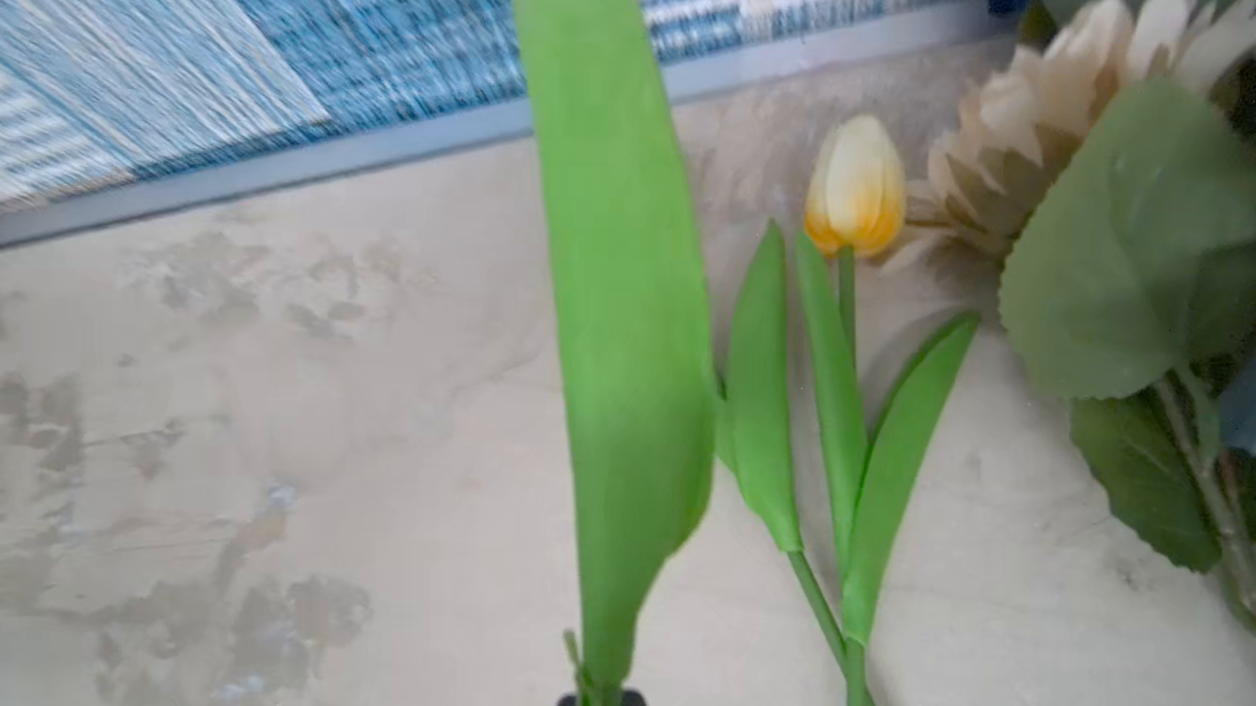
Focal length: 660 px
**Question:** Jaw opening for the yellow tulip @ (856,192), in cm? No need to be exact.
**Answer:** 3 centimeters.

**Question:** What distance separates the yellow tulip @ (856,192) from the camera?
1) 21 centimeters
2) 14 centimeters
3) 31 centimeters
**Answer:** 1)

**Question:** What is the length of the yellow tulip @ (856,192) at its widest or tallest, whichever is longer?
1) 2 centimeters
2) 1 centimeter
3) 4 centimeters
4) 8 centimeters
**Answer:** 3)

